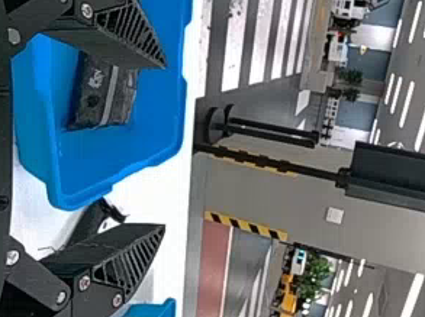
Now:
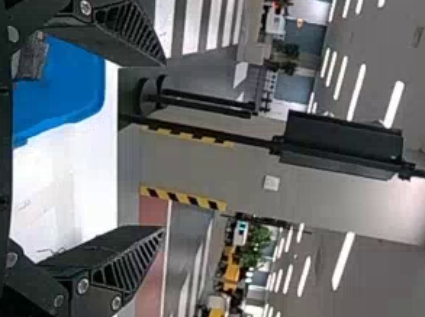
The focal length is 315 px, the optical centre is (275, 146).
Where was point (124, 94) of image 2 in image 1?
[194, 123]
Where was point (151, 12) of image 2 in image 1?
[222, 46]
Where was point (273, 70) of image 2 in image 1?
[335, 97]
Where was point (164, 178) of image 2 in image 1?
[228, 205]
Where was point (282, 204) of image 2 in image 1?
[345, 239]
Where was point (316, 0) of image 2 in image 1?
[380, 26]
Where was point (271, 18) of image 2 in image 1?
[334, 46]
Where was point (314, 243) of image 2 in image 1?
[377, 279]
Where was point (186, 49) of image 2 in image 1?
[252, 79]
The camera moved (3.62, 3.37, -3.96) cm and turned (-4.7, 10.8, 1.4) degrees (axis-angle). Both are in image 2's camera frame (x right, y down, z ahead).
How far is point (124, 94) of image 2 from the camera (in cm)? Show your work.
Match in image 1: (194, 123)
Lens distortion: small
With the camera's turn undone = (194, 123) rotated by (4.7, -10.8, -1.4) degrees = (125, 97)
Parallax in y = 97 - 94 = 3 px, too small to triangulate
Depth by eye ≈ 224.7 cm
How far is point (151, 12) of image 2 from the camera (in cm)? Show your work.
Match in image 1: (222, 46)
Lens distortion: small
With the camera's turn undone = (222, 46) rotated by (4.7, -10.8, -1.4) degrees = (152, 13)
Parallax in x = 152 - 151 = 1 px, too small to triangulate
Depth by eye ≈ 238.9 cm
